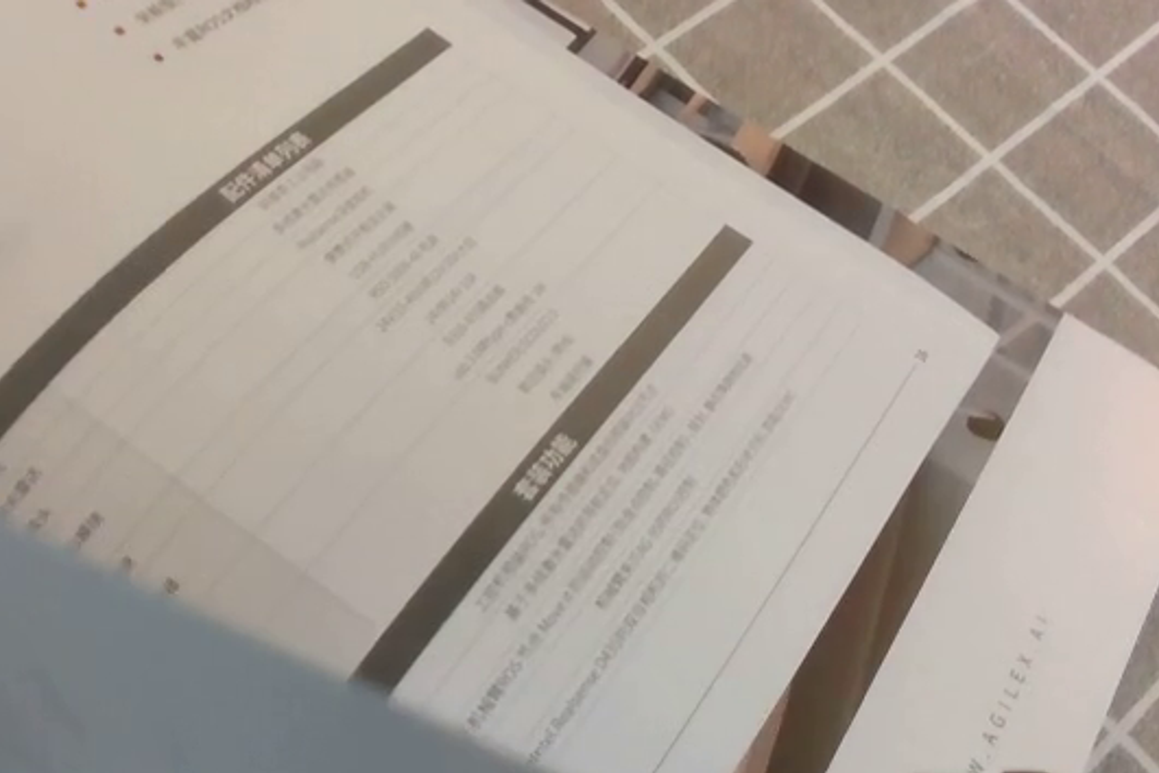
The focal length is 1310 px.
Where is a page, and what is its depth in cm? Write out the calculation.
Position in the image: (996, 682)
Opposite edges: (921, 594), (1111, 693)
Apparent span = sqrt((1111 - 921)^2 + (693 - 594)^2) = 214 px
Real span: about 4.5 cm
Depth = focal length * real span / apparent span = 1310 * 4.5 / 214 = 27.5 cm
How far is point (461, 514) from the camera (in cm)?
25.4
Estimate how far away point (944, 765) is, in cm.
26.6
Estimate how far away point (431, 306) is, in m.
0.277
